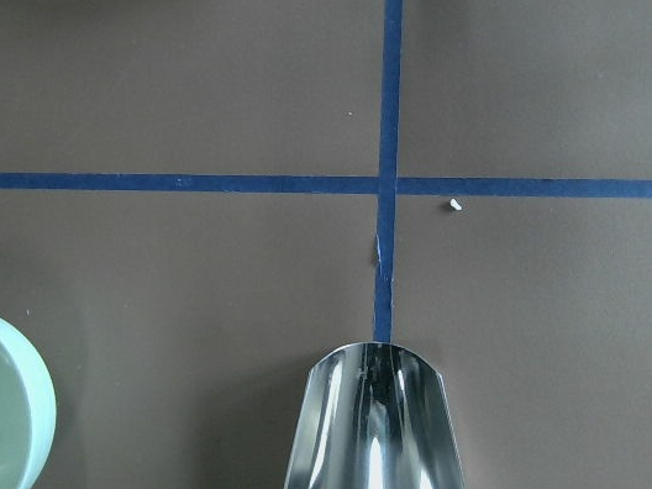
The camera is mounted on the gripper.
camera range to the spot at column 442, row 247:
32 centimeters
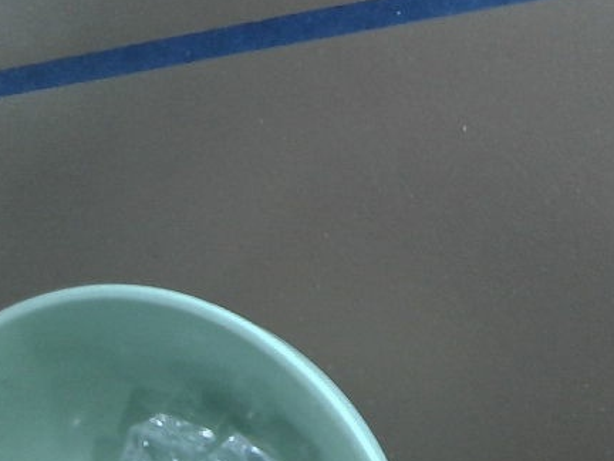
camera range to the spot at column 138, row 215:
22 centimeters
